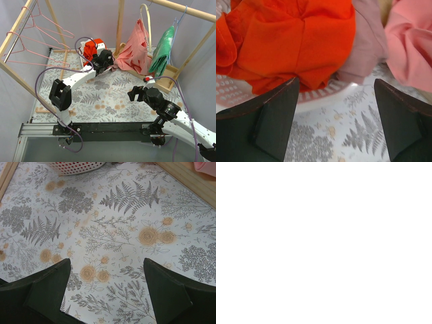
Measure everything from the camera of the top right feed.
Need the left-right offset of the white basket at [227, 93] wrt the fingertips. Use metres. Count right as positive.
-0.157

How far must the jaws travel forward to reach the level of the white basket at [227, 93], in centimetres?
3.3

